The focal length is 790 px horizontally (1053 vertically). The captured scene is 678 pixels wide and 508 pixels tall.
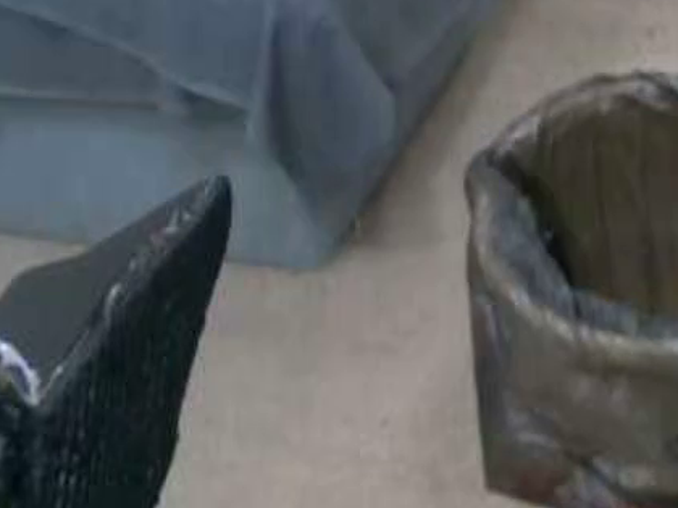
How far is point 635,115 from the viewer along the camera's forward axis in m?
0.561

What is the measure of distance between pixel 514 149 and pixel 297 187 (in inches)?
15.62

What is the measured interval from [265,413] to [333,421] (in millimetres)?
73

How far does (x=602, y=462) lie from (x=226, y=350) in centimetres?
55.3

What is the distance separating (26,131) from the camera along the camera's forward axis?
107.8cm

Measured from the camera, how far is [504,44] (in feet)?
4.221

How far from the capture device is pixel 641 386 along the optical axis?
399mm

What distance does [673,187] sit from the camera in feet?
1.898

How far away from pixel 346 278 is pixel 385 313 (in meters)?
0.078

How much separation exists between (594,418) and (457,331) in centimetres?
42.7

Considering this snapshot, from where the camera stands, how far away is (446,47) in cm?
114.6

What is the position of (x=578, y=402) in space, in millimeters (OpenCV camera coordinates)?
(131, 61, 421)

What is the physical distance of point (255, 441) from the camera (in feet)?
2.639

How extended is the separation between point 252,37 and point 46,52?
283mm

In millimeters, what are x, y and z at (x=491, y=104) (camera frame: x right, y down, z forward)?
(230, -167, 1160)

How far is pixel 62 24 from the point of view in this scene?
0.939 m

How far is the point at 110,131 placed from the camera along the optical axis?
1.010 metres

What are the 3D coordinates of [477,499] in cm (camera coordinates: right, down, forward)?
(12.3, 16.1, 69.1)
